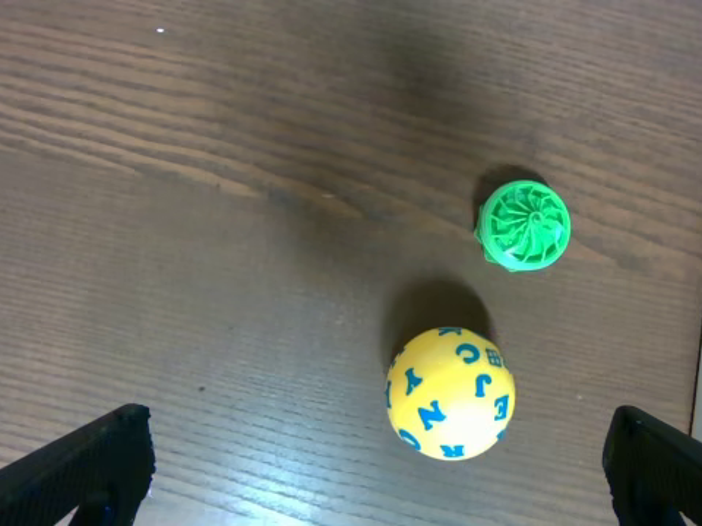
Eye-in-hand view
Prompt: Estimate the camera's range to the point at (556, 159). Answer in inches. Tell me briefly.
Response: The distance from the camera to the point at (556, 159) is 11.6 in.

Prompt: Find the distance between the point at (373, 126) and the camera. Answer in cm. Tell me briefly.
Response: Relative to the camera, the point at (373, 126) sits at a depth of 29.6 cm.

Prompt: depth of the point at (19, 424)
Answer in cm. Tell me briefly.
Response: Seen from the camera, the point at (19, 424) lies at a depth of 27.3 cm.

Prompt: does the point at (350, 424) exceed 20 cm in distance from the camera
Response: yes

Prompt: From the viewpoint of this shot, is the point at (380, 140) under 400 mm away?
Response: yes

